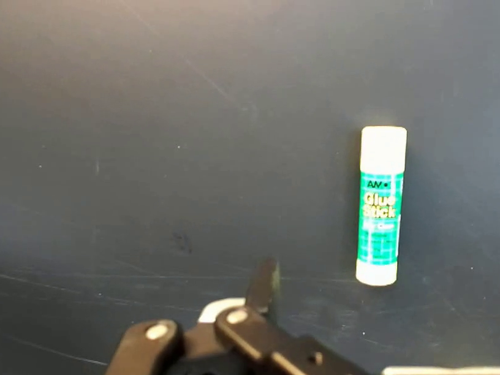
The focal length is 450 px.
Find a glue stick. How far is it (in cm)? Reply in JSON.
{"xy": [382, 149], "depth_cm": 30.9}
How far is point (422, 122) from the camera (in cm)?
33.0
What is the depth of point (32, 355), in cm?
40.1
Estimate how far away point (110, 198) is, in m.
0.357
